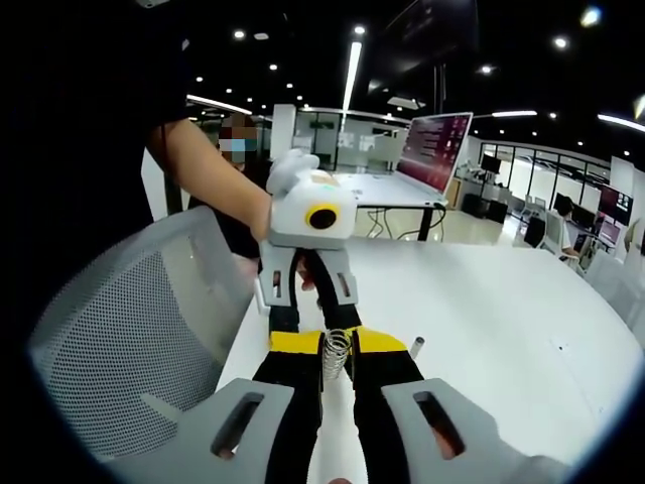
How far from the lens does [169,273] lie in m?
0.20

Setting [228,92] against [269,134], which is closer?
[228,92]

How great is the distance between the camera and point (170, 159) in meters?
0.24

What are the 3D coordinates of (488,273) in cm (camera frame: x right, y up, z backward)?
(42.8, -9.8, -46.2)

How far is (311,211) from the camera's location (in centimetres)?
16.7

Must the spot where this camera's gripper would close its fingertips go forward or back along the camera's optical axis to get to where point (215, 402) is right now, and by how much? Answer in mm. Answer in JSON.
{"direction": "back", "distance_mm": 82}

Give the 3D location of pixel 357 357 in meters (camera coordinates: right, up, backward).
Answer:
(0.011, -0.051, -0.080)

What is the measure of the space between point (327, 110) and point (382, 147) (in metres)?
1.85

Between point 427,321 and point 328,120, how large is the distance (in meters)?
6.00

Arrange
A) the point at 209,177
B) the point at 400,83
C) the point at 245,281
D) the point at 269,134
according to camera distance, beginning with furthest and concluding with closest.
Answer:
1. the point at 269,134
2. the point at 400,83
3. the point at 245,281
4. the point at 209,177

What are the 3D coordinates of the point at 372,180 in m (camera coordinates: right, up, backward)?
(0.129, 0.178, -0.645)

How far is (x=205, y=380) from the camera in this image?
187mm

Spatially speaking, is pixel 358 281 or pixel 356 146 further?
pixel 356 146

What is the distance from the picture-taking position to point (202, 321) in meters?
0.23

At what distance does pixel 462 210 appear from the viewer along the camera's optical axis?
13.997 feet

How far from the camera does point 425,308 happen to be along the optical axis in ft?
1.13

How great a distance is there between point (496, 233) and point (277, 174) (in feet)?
14.66

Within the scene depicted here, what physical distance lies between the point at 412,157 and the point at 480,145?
6.42 metres

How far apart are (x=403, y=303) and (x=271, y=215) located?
290mm

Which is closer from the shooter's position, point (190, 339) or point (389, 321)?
point (190, 339)

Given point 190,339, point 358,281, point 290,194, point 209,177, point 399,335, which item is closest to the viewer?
point 290,194

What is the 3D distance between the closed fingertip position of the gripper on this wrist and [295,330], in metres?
0.04

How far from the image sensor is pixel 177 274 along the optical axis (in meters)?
0.21

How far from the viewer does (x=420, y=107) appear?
4.06 m

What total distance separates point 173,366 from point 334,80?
5300 millimetres

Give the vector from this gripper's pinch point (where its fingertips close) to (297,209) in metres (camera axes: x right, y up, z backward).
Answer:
(-0.031, 0.084, -0.042)

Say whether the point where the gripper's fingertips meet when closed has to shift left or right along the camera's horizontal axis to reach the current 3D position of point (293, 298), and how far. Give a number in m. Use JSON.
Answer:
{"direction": "left", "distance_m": 0.036}
